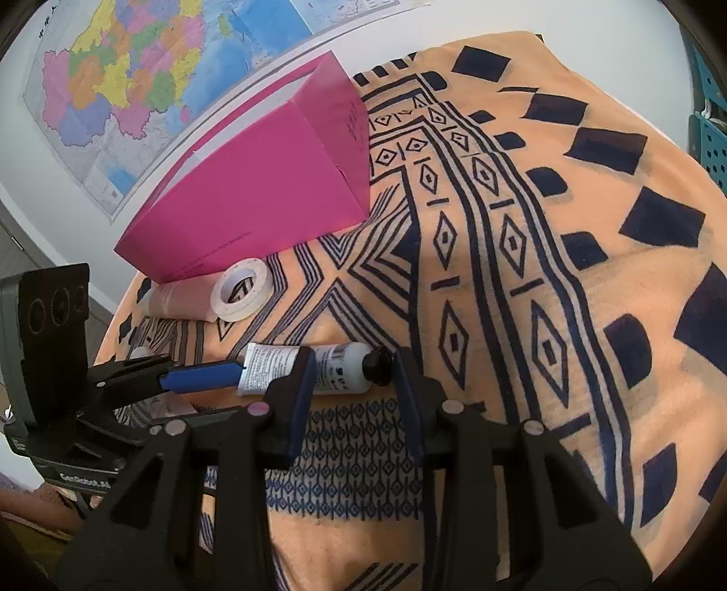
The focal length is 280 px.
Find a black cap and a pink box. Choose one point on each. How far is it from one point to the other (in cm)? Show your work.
Black cap: pixel (376, 366), depth ≈ 11.4 cm
Pink box: pixel (255, 200), depth ≈ 19.1 cm
Gap in the image plane ≈ 12.7 cm
Depth gap = 19.1 - 11.4 = 7.7 cm
Distance = √(gap in the image plane² + depth gap²) = √(12.7² + 7.7²) = 14.9 cm
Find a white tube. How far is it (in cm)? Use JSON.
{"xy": [343, 368], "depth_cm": 11.9}
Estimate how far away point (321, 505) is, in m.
0.10
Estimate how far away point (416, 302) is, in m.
0.14
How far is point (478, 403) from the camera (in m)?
0.10
